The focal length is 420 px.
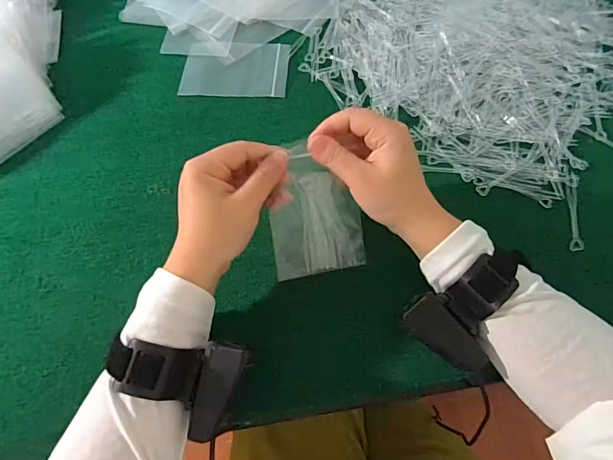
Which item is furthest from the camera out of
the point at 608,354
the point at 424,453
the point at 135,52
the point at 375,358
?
the point at 135,52

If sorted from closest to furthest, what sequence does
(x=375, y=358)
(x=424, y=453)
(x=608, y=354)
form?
(x=608, y=354) → (x=375, y=358) → (x=424, y=453)

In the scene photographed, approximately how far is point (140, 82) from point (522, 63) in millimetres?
434

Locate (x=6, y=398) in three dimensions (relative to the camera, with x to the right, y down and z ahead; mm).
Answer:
(-236, 134, 355)

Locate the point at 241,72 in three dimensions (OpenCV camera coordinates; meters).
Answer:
(-0.073, -0.181, 0.490)

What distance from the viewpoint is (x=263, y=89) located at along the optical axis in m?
0.479

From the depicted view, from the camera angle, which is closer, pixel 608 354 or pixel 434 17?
pixel 608 354

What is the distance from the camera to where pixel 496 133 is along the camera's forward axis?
1.388 ft

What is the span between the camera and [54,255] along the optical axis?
1.341 ft

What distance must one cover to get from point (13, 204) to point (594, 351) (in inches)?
20.49

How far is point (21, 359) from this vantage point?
36.8cm

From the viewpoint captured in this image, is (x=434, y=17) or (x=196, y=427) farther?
(x=434, y=17)

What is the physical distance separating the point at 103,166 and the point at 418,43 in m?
0.365

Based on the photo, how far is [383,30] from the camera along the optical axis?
485 millimetres

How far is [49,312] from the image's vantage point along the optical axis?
385 mm

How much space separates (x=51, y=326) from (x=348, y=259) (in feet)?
0.857

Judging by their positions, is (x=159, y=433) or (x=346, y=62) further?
(x=346, y=62)

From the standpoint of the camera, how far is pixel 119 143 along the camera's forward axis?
46.2cm

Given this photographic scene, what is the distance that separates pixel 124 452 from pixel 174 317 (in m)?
0.089

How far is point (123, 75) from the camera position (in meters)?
0.501

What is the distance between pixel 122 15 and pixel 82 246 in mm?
304

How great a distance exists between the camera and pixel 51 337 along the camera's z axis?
37.6cm

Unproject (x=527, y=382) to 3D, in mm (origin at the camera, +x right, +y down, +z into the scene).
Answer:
(165, 114, 298)
